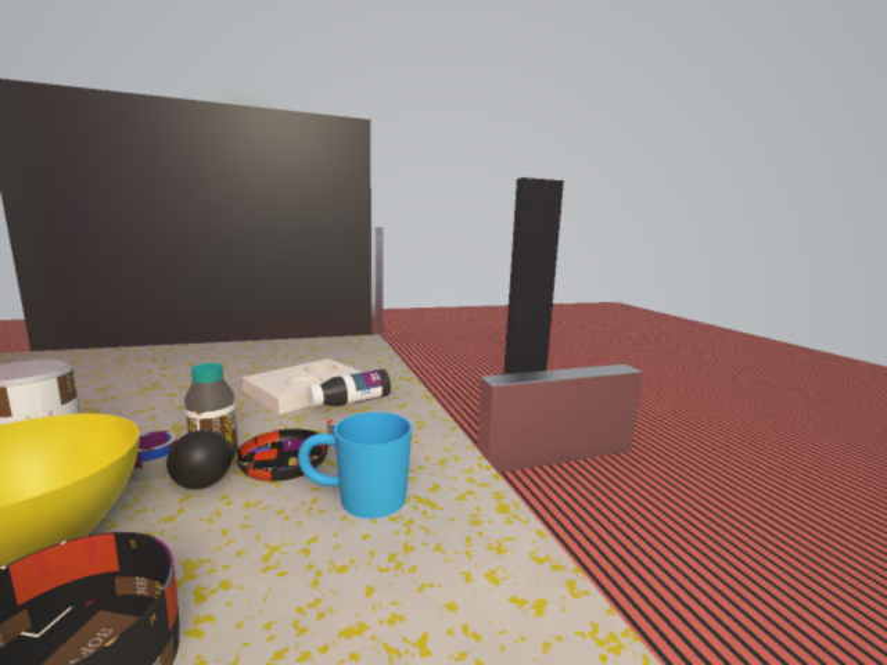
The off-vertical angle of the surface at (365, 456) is 4°.
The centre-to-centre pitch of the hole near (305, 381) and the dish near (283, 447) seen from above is 19.0 cm.
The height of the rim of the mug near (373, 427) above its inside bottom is 7.0 cm.
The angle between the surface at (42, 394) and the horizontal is 90°.
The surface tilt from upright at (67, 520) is 25°.
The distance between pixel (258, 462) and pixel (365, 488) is 16.1 cm.
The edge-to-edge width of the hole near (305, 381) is 5.4 cm.
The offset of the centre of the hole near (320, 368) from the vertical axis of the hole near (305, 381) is 6.7 cm.
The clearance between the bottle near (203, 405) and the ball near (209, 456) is 0.9 cm.
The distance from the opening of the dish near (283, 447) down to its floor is 1.2 cm.
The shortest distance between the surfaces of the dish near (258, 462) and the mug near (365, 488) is 3.3 cm.
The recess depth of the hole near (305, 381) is 0.7 cm.
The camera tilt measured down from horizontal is 13°.
